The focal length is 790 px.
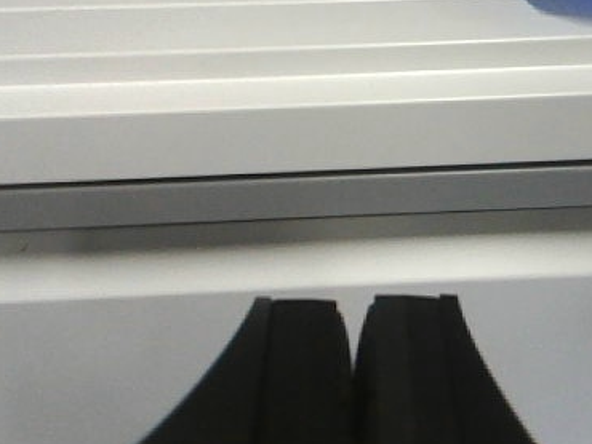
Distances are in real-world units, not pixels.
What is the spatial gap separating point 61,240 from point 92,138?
48mm

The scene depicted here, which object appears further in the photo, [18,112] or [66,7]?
[66,7]

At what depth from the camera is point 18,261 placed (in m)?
0.27

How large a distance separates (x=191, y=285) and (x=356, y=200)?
2.50 inches

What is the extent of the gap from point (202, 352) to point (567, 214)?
0.440 ft

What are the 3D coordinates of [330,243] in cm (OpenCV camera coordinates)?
(1.2, 0.7, 26.9)

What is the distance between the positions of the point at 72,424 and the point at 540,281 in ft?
0.57

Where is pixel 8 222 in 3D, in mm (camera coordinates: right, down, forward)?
(-90, 0, 261)

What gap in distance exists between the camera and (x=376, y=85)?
0.24 m

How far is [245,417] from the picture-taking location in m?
0.08

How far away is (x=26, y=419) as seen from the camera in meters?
0.30

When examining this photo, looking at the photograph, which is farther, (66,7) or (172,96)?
(66,7)

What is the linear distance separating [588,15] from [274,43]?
112 mm

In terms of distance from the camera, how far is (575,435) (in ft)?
0.98

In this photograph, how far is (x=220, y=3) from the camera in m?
0.31

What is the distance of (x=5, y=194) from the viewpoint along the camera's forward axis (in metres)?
0.25

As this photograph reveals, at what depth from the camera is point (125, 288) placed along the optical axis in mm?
273

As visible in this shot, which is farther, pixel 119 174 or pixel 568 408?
pixel 568 408

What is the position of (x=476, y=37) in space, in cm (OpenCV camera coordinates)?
(6.1, -6.3, 26.1)

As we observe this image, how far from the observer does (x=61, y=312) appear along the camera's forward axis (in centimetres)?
27.7
